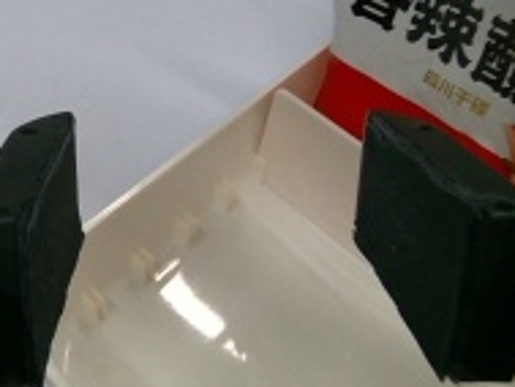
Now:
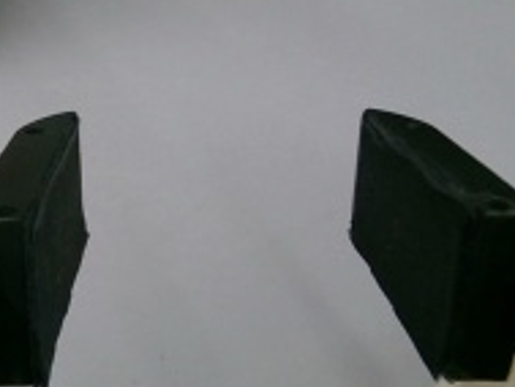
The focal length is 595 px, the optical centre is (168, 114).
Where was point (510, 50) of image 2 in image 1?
out of view
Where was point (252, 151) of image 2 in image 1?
[11, 79]
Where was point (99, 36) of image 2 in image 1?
out of view
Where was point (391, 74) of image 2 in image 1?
out of view
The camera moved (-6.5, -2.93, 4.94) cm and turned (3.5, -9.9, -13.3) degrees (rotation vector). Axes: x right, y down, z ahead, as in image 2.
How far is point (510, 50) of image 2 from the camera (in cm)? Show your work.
Match in image 1: out of view, so can't triangulate
Estimated depth ≈ 35.9 cm
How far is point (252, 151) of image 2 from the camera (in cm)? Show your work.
Match in image 1: (11, 79)
Lens distortion: small
Corrected for the turn = (11, 79) rotated by (-3.5, 9.9, 13.3) degrees = (124, 93)
Disparity in x = 124 − 252 = -128 px
Pixels from centre = 124 − 168 = -44 px
Depth = (focal length × move right − pixels from centre × move ahead) ÷ disparity = (595 × (-6.5) − (-44) × 4.94) ÷ (-128) = (-3867.5 − (-217.36)) ÷ (-128) = -3650.14 ÷ (-128) = 28.5 cm
